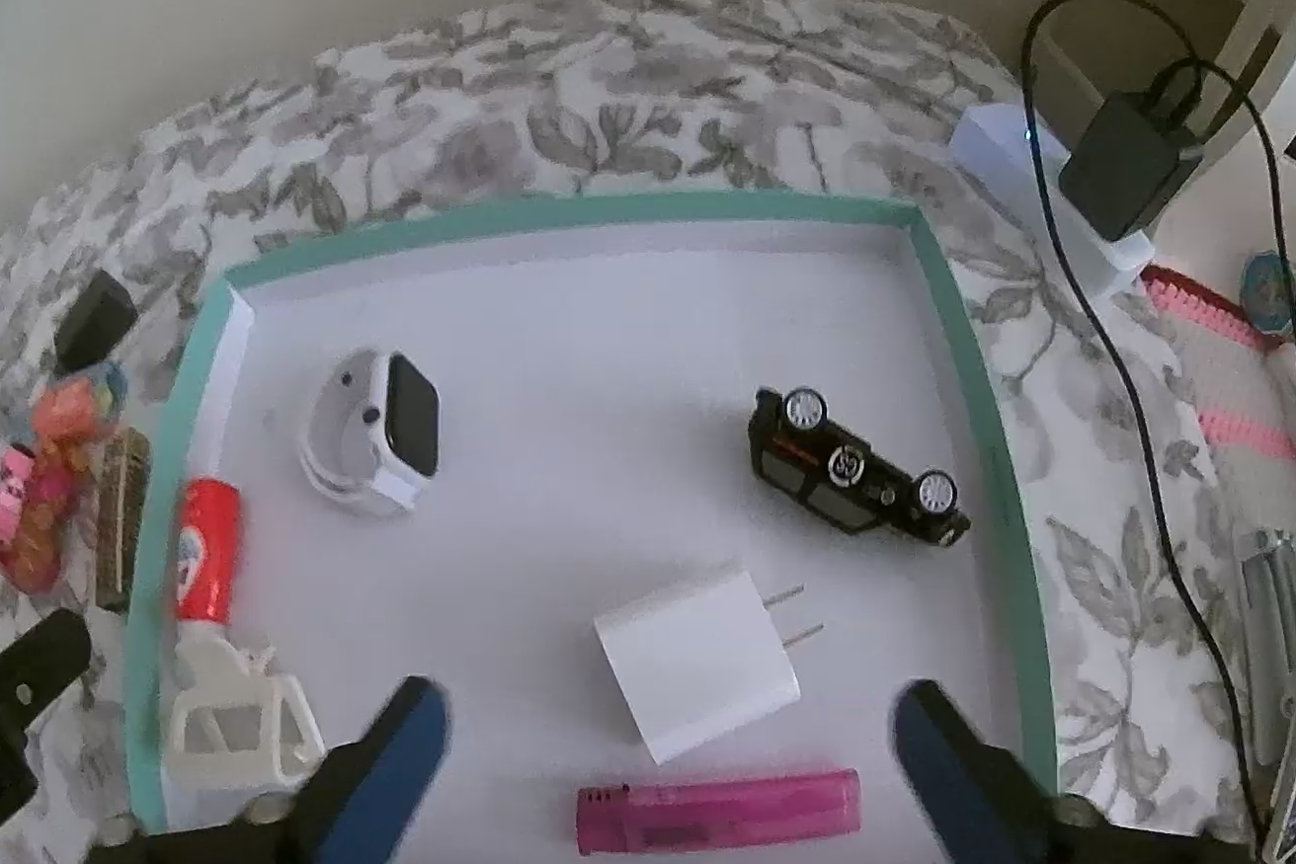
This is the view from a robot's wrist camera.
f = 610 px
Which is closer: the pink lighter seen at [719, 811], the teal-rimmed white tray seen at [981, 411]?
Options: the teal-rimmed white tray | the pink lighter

the pink lighter

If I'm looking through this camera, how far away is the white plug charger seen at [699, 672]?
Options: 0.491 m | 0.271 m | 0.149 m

0.149 m

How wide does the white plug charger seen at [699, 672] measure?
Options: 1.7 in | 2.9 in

1.7 in

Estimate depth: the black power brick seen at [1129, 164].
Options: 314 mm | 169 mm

169 mm

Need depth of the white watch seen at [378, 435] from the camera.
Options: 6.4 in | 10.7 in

6.4 in

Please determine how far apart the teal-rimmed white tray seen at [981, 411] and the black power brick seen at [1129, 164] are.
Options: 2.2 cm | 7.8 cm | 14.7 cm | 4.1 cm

14.7 cm

